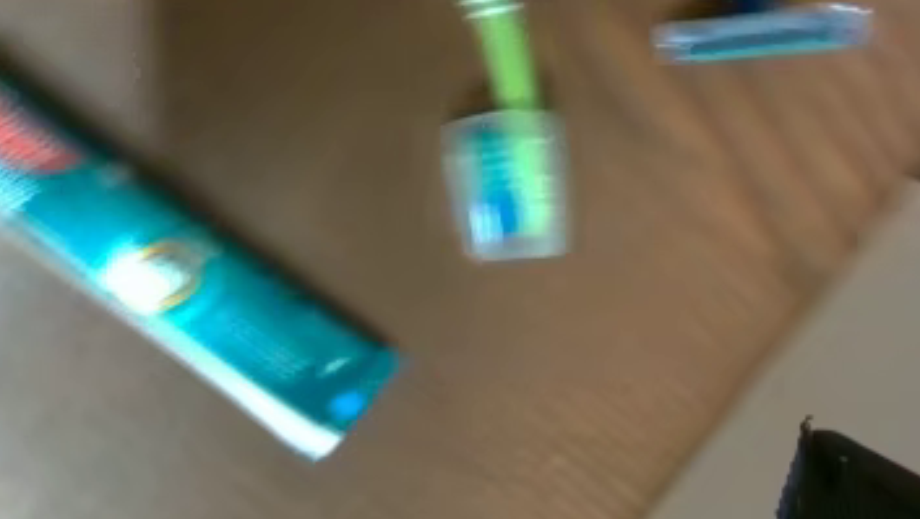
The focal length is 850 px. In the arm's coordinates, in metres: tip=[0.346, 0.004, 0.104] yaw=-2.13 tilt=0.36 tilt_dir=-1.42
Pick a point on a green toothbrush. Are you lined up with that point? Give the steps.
Green toothbrush: at (504, 149)
Where the gripper would land: (228, 216)
Offset right in the picture ≈ 0.066 m
Offset up in the picture ≈ 0.015 m
Picture right, in the arm's axes = (cos(yaw), sin(yaw)) = (cos(-2.13), sin(-2.13)) = (-0.531, -0.848)
Picture up, in the arm's axes = (-sin(yaw), cos(yaw)) = (0.848, -0.531)
Move = offset right × picture right + offset up × picture up = 0.066 × (-0.531, -0.848) + 0.015 × (0.848, -0.531) = (-0.022, -0.064) m
Goal = tip + move = (0.346, 0.004) + (-0.022, -0.064) = (0.324, -0.060) m
Length of the move = √((-0.022)² + (-0.064)²) = 0.068 m
Lined up (within 0.02 m)? 0.068 ≥ 0.02, so no
